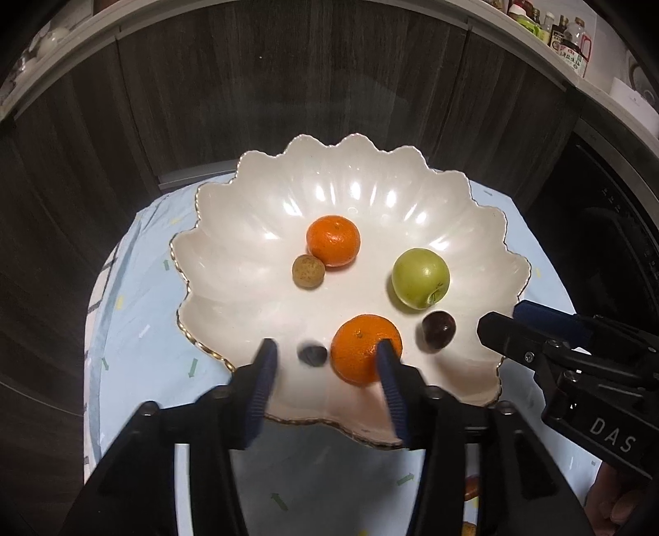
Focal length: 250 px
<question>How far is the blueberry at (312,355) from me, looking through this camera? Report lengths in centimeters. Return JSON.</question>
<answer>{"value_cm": 17.9}</answer>
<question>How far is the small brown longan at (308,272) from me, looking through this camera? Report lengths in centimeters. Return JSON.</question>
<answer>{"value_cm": 19.8}</answer>
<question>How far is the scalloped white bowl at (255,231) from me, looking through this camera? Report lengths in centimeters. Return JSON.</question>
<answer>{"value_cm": 22.7}</answer>
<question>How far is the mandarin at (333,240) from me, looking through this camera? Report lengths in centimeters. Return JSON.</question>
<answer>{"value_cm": 20.2}</answer>
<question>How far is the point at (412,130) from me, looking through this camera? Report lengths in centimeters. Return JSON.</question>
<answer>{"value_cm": 41.6}</answer>
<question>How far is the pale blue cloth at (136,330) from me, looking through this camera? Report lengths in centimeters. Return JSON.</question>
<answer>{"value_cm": 17.7}</answer>
